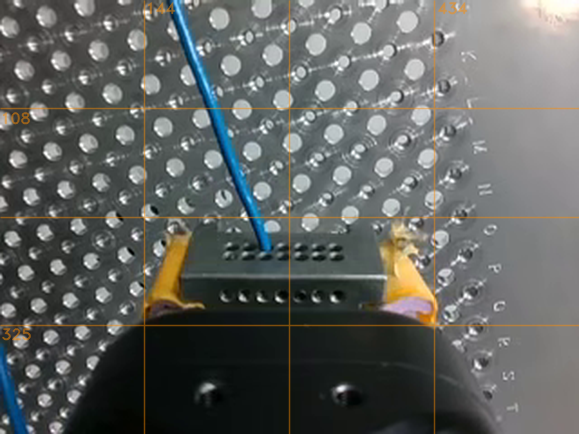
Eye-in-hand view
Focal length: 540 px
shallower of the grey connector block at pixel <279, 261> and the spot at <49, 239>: grey connector block at pixel <279, 261>
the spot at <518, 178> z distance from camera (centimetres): 25
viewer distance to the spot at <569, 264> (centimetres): 26
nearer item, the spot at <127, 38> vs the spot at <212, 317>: spot at <212, 317>
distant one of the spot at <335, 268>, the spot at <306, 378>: spot at <335, 268>
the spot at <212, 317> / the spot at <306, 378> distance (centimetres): 2
